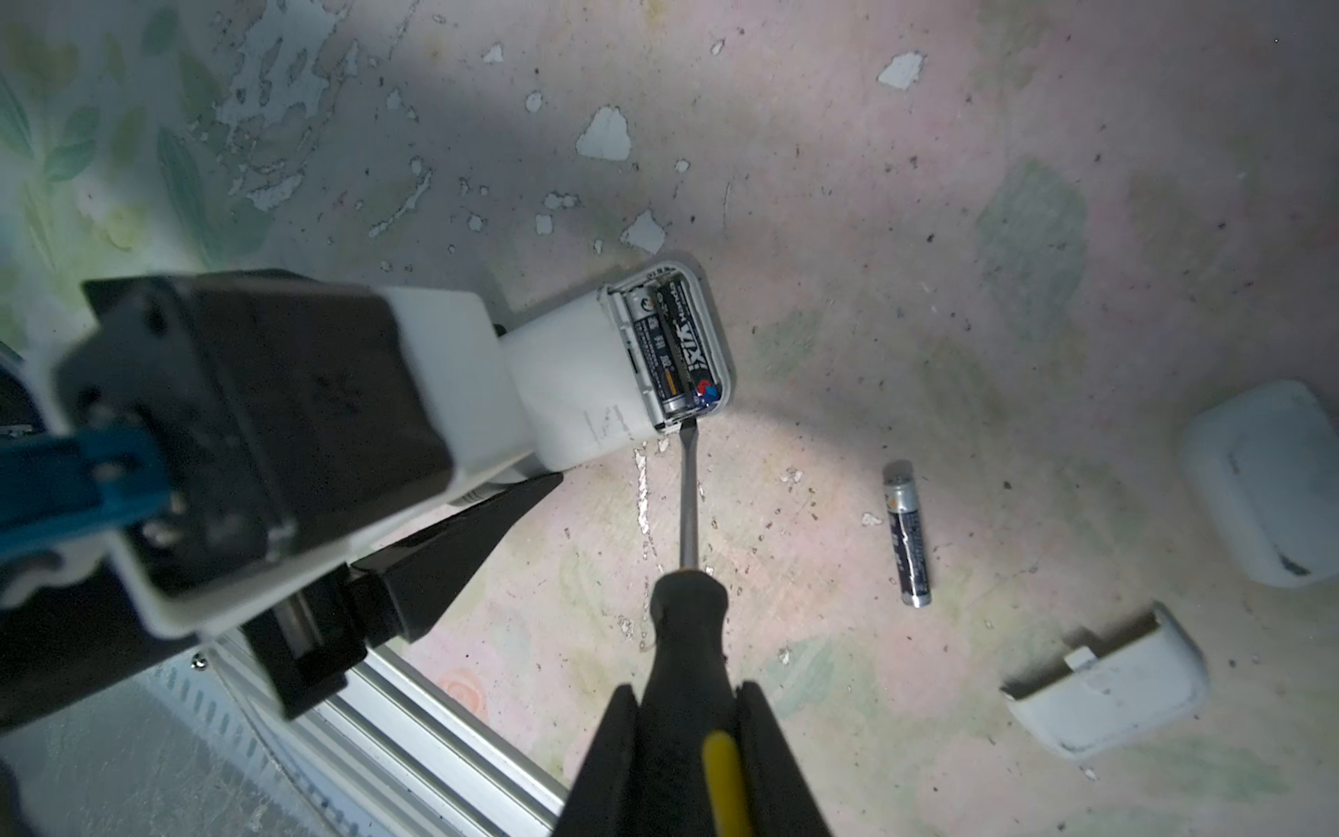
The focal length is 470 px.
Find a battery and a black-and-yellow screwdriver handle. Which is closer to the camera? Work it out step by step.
Battery: pixel (899, 489), depth ≈ 16.1 cm
Black-and-yellow screwdriver handle: pixel (662, 800), depth ≈ 6.7 cm
Comparison: 6.7 < 16.1
Closer to the camera: black-and-yellow screwdriver handle
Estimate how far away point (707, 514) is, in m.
0.188
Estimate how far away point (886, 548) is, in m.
0.173
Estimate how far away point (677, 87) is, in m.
0.166
